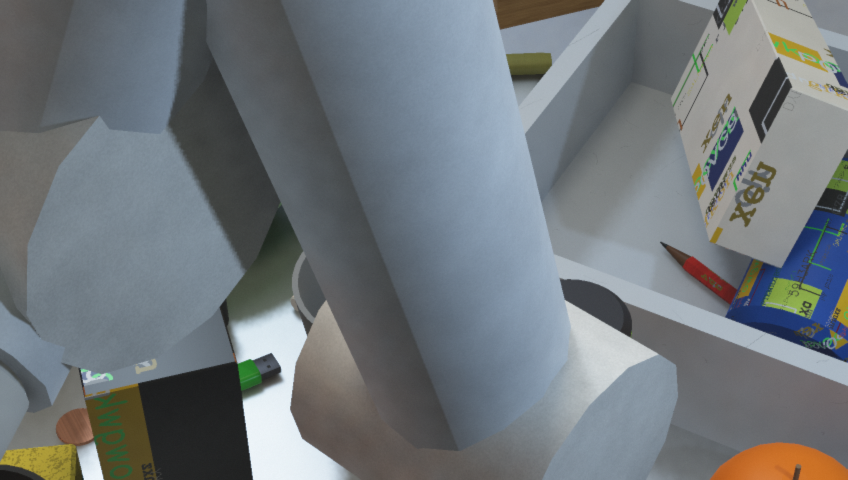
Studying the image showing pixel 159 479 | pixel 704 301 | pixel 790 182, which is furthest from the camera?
pixel 704 301

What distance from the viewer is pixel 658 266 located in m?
0.947

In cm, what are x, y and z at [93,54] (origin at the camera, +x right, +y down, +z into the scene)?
(-7.9, -4.4, 39.9)

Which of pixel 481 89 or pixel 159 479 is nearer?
pixel 481 89

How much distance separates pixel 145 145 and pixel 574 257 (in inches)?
21.27

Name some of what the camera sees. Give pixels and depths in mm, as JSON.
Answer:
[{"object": "coin", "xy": [75, 428], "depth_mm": 869}]

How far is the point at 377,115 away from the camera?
1.382ft

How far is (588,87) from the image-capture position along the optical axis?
3.260 ft

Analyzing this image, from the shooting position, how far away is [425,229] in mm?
464

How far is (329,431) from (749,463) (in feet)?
0.780

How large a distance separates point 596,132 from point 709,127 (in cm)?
14.4

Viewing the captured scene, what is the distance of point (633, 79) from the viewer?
106.6cm

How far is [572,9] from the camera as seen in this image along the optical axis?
2.079 metres

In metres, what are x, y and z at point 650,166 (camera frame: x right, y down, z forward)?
(0.136, -0.044, 1.009)

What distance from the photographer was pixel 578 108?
99.0cm

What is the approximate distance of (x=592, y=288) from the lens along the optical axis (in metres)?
0.752

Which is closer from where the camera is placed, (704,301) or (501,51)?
(501,51)

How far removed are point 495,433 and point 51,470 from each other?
1.069ft
